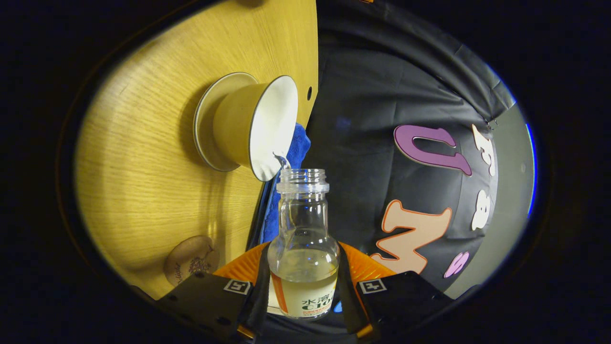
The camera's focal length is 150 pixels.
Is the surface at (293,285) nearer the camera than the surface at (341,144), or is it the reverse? The surface at (293,285)
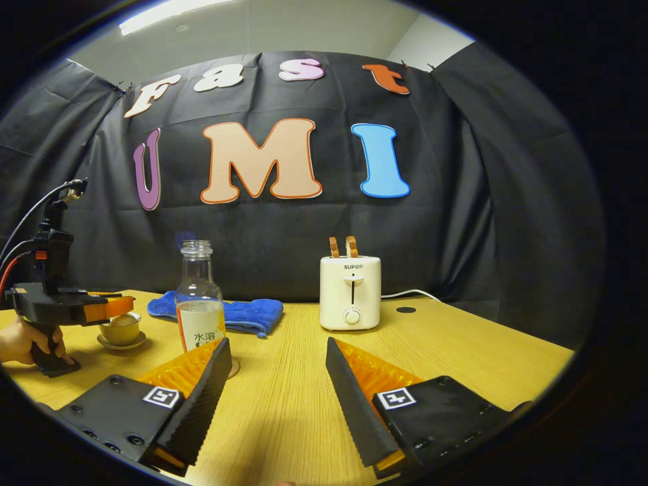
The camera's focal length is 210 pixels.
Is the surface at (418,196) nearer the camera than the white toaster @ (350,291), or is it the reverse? The white toaster @ (350,291)
